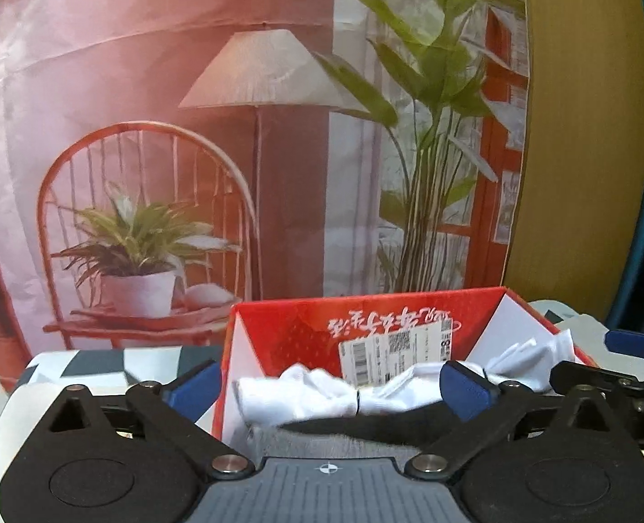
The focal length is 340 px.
viewer distance to the printed backdrop at x=199, y=158 (centimetres) ... 46.8
greater camera distance (the spot at pixel x=452, y=442, the red cardboard box at x=290, y=326) ... red cardboard box at x=290, y=326
d(the spot at pixel x=600, y=171, the red cardboard box at x=290, y=326) (centimetres) ... 65.5
depth to the spot at pixel x=226, y=159 (centimetres) ... 47.9
the spot at pixel x=106, y=211 camera depth (centimetres) ... 46.4
